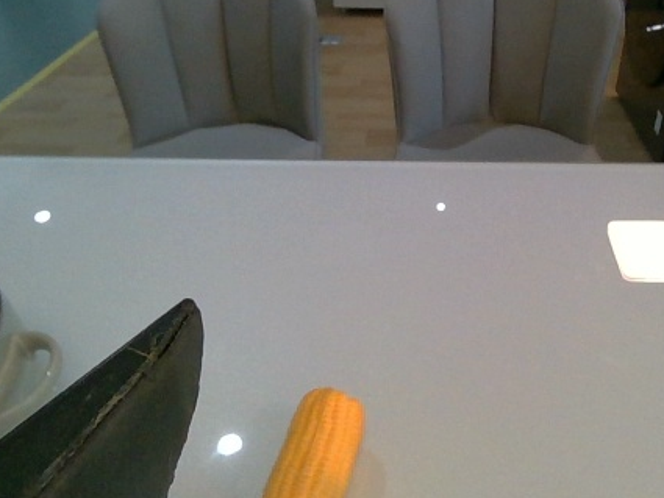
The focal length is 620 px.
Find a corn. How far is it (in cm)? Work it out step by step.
Location: (308, 469)
Opposite edges: (273, 465), (347, 489)
Size in pixels = sqrt((347 - 273)^2 + (489 - 465)^2) = 78 px
Physical size ≈ 5.0 cm
Depth = focal length * physical size / size in pixels = 620 * 5.0 / 78 = 39.7 cm
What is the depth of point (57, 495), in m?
0.065
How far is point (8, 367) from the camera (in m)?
0.374
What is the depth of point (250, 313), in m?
0.585
